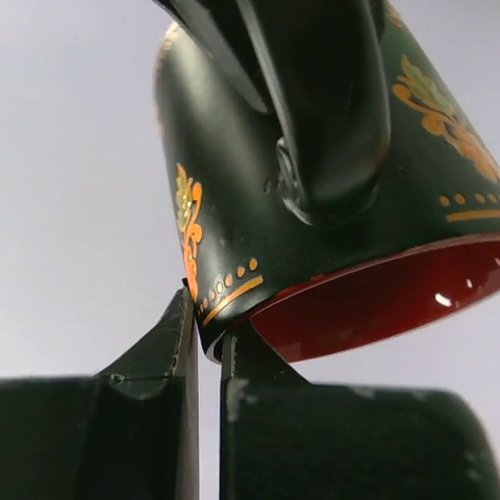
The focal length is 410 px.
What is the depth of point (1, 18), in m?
0.642
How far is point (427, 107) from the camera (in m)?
0.108
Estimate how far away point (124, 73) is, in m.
0.620
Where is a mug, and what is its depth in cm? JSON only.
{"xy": [348, 213], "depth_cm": 9.3}
